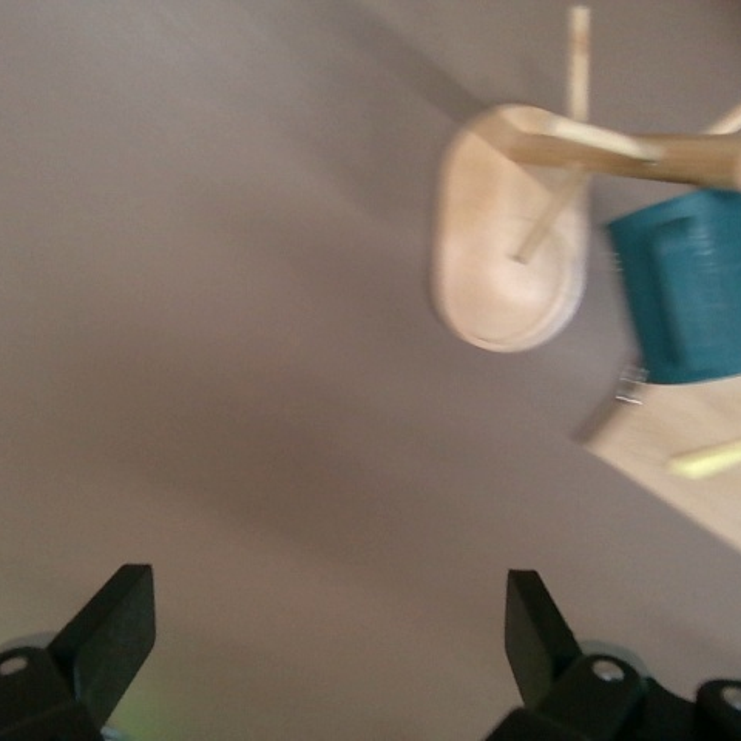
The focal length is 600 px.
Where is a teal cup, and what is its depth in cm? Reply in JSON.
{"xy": [706, 297], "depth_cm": 29.7}
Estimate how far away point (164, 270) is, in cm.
51.8
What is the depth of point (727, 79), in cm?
53.4
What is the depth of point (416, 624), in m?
0.713
